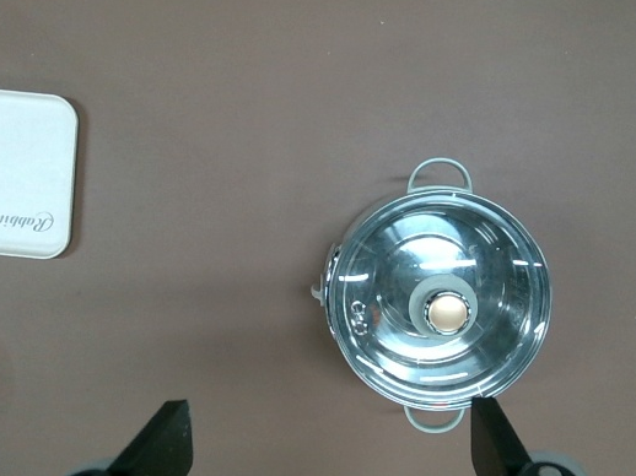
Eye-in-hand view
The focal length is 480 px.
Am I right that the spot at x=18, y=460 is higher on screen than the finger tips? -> no
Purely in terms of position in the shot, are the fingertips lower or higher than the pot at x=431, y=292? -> lower
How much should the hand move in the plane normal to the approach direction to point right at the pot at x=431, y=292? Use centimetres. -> 8.2 to the right, 3.4 down
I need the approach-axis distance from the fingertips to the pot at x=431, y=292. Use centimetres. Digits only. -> 30.4
